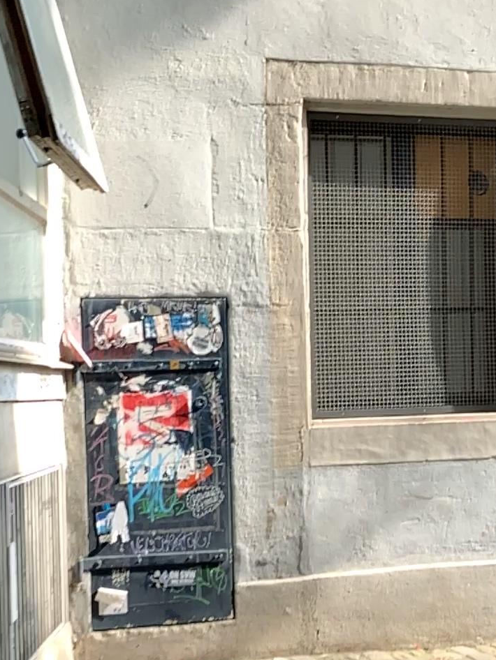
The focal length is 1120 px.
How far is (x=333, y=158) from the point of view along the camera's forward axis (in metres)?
4.63

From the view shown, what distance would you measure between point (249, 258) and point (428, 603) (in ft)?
5.22

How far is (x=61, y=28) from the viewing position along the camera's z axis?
4167 millimetres

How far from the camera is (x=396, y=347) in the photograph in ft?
15.4

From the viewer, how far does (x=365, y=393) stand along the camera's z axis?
4.61 metres

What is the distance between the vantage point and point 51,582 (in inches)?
147

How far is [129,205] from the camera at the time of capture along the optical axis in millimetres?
4223

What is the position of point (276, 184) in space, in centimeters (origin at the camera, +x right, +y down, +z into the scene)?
(11, -56, 444)

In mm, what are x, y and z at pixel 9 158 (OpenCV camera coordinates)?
(-741, -531, 3477)

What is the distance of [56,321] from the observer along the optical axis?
4.02 m

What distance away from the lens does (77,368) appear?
4.12 meters

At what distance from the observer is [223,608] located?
430 cm

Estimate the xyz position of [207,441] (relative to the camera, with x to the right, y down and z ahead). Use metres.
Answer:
(-0.15, 0.43, 4.29)
